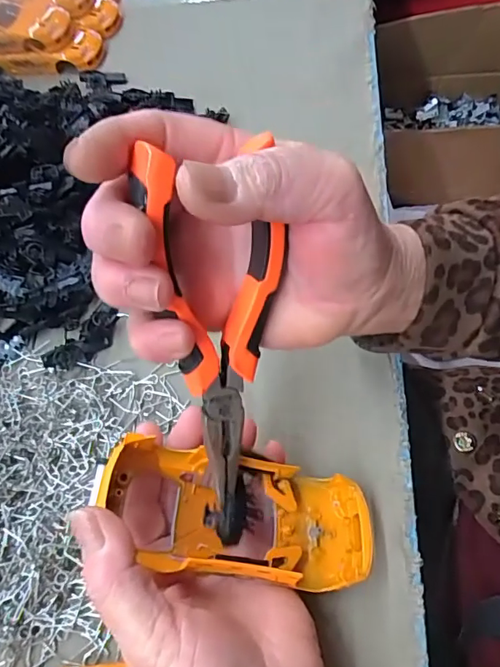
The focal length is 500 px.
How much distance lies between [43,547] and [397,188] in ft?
2.360

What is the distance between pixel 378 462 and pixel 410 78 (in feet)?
3.065

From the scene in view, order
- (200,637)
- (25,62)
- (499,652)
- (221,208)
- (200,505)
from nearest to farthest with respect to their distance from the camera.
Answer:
(221,208), (200,637), (200,505), (499,652), (25,62)

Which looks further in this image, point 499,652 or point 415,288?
point 499,652

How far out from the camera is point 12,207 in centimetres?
34.7

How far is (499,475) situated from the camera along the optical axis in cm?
33.1

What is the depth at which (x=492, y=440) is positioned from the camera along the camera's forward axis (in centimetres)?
34.4

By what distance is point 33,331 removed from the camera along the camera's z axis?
13.04 inches

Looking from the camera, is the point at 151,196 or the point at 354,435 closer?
the point at 151,196

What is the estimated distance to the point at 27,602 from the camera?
250 mm

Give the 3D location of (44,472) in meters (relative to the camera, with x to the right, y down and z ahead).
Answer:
(-0.117, 0.079, 0.283)

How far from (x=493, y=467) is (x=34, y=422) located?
0.298 metres

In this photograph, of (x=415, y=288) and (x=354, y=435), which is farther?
(x=354, y=435)

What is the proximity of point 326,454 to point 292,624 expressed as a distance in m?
0.093

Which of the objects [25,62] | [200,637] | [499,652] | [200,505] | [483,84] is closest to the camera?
[200,637]

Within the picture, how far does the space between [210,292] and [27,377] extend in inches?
6.93

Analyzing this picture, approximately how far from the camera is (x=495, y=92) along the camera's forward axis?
0.993m

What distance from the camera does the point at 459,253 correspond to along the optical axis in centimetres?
22.6

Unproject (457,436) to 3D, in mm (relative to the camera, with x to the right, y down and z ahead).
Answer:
(156, 77, 373)

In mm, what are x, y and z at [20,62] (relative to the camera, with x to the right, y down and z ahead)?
(-218, -257, 472)

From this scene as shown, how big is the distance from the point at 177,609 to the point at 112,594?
0.085 ft

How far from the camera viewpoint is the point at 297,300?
0.661 ft

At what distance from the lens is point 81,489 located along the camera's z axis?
280 mm
